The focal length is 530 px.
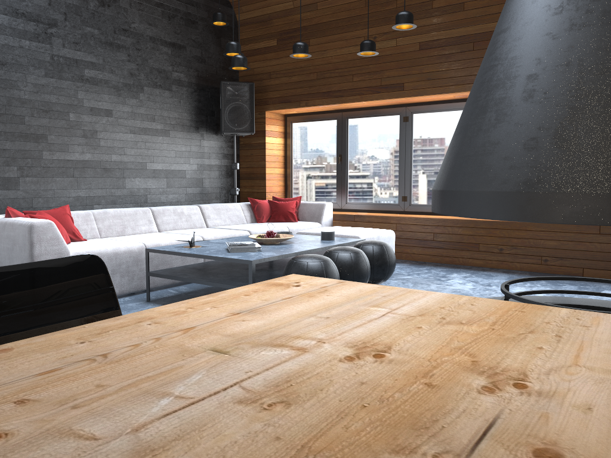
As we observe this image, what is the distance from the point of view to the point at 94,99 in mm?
5900

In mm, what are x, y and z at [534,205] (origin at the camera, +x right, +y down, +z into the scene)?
(658, -64, 1518)

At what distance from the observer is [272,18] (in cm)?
735

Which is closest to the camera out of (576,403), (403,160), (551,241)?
(576,403)

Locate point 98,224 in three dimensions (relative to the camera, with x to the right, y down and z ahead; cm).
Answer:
(-193, -3, 494)

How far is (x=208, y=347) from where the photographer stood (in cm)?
78

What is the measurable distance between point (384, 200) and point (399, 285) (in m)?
2.37

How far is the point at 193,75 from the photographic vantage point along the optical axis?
7.06 m

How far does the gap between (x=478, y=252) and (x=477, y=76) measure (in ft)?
14.1

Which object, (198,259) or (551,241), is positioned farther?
(551,241)

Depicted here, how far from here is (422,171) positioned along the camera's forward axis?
6769 millimetres

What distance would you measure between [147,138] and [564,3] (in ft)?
18.4

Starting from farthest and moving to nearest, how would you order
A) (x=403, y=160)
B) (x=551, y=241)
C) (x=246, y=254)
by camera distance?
(x=403, y=160), (x=551, y=241), (x=246, y=254)

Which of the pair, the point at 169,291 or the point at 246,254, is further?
the point at 169,291

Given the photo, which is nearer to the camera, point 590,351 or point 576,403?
point 576,403

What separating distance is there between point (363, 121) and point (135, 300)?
417 centimetres

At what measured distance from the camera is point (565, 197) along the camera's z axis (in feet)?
4.80

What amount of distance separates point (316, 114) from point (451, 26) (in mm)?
2317

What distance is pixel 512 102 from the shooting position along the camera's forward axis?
1663 millimetres

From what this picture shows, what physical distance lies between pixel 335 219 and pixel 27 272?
241 inches

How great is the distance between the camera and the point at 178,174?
694cm

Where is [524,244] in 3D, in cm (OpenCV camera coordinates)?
(235, 18, 567)

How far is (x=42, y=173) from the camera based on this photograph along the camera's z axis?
5.46 meters
